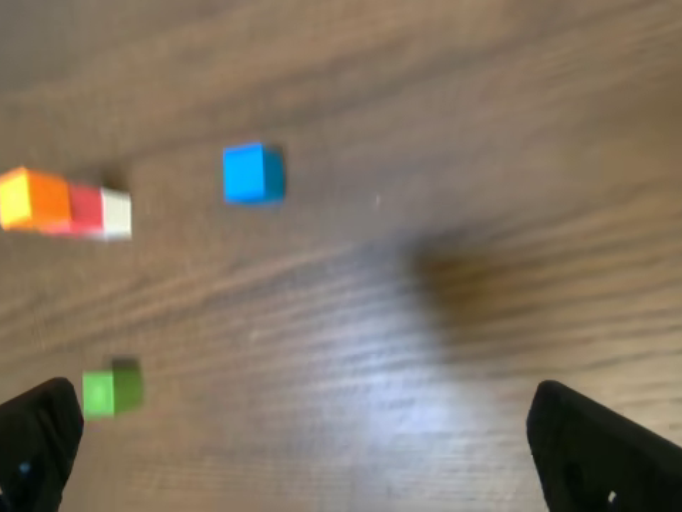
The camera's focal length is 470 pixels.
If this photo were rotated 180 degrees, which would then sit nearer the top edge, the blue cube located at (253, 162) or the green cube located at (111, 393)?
The green cube
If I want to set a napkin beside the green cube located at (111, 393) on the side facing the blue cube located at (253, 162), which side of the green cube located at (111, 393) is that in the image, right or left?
Right
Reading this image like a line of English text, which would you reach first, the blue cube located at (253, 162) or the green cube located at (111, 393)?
The green cube
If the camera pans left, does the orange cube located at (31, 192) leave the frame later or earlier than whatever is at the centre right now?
Later
